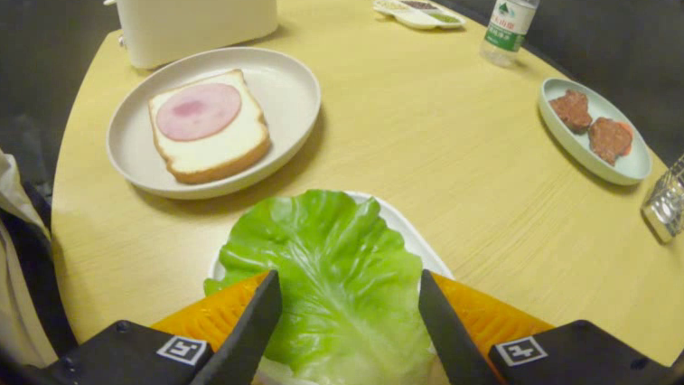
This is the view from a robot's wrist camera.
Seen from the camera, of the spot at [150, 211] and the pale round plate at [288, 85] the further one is the pale round plate at [288, 85].
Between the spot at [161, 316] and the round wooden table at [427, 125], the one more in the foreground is the spot at [161, 316].
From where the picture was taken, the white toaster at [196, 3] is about 0.260 m away.
